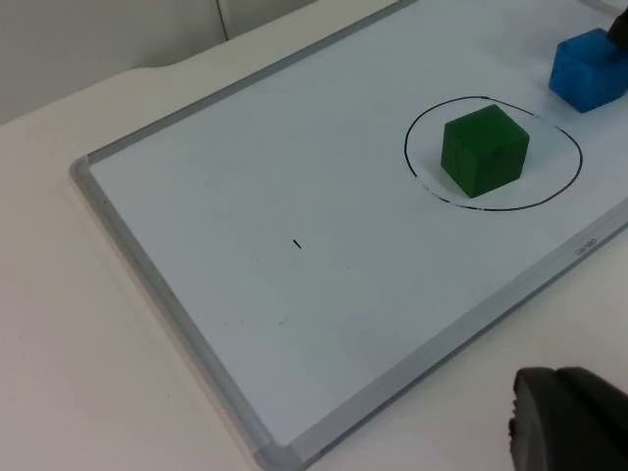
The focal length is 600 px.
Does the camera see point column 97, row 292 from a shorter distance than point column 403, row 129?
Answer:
yes
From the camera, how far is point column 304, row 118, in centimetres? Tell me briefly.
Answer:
Maybe 61.5 cm.
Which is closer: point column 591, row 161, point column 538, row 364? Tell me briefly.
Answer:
It's point column 538, row 364.
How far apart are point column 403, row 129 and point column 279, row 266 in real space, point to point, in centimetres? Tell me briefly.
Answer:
~19.7 cm
